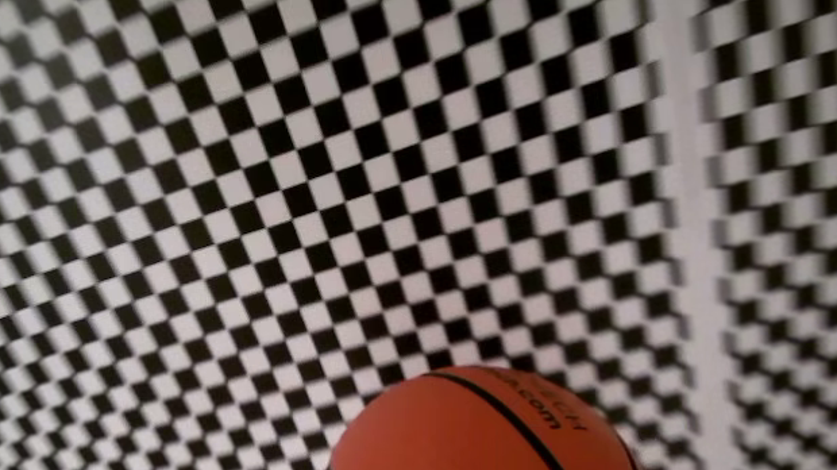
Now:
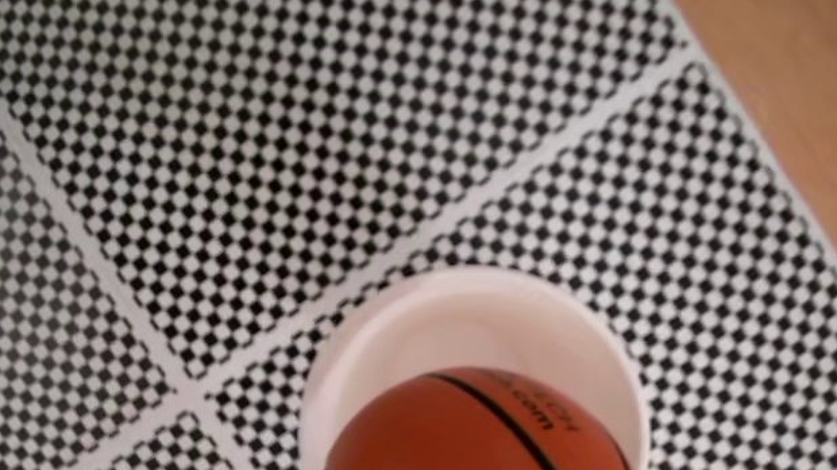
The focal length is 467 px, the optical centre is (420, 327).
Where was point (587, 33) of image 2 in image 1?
out of view
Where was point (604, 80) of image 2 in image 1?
out of view
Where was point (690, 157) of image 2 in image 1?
out of view
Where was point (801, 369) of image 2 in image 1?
out of view
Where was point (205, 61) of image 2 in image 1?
out of view
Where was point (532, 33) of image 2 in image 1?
out of view
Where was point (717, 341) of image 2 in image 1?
out of view
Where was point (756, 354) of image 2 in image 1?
out of view
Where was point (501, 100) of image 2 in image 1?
out of view
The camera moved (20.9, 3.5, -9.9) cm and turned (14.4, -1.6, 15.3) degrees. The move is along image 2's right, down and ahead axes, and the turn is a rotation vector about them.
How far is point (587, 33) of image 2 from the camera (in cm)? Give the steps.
Same point in image 1: out of view, so can't triangulate
Estimated depth ~ 19.9 cm
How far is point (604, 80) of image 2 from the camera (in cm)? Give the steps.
Same point in image 1: out of view, so can't triangulate
Estimated depth ~ 20.2 cm
